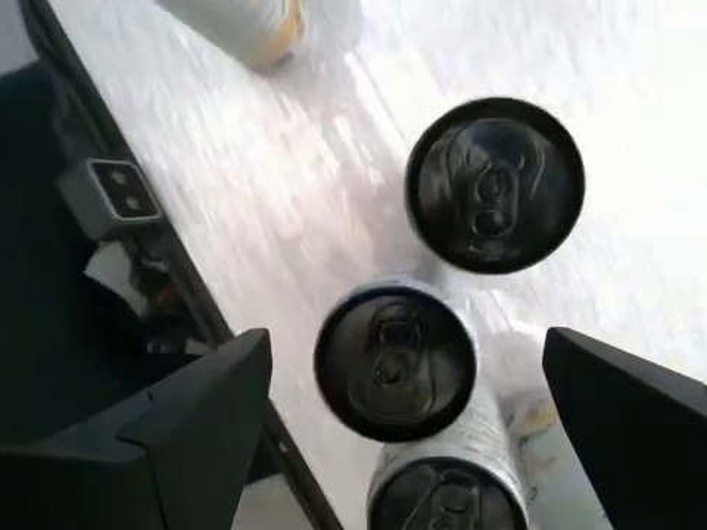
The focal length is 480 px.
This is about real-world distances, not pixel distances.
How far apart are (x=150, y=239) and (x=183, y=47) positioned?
0.429 feet

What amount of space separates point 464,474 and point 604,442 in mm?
87

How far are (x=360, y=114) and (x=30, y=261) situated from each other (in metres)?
0.370

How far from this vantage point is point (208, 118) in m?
0.325

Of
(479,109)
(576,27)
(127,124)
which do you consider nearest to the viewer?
(479,109)

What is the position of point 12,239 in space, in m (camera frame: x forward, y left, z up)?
(0.470, 0.330, 0.025)

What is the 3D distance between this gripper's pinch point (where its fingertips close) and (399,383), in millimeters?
50

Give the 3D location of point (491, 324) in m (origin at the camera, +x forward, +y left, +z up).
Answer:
(0.309, -0.090, -0.039)

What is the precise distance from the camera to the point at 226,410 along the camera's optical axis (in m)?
0.081

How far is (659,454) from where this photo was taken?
7.0 centimetres

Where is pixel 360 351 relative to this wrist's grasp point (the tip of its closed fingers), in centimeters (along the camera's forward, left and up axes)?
(4.9, 1.1, -0.9)

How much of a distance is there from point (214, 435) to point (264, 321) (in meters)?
0.263

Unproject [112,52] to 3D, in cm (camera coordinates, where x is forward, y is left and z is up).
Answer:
(33.2, 16.5, 14.6)

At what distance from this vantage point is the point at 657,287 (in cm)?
28.9

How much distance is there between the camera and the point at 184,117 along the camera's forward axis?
32.8 cm

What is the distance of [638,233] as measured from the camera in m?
0.287

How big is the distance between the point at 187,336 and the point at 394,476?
22.7 cm

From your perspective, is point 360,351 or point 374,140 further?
point 374,140

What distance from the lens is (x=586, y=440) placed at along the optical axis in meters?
0.088

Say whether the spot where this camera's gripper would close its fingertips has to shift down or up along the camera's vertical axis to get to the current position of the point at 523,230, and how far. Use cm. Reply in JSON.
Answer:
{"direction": "up", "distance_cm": 2.9}

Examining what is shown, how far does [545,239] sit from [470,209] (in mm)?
24

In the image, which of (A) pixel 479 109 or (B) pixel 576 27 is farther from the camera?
(B) pixel 576 27

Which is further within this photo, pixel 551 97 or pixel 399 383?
pixel 551 97

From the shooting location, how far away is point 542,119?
5.36 inches

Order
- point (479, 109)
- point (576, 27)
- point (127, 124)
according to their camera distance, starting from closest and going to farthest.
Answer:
point (479, 109), point (576, 27), point (127, 124)

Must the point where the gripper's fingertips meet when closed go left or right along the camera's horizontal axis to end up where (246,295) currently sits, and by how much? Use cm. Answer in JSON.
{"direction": "left", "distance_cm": 8.8}

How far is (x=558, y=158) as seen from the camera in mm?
138
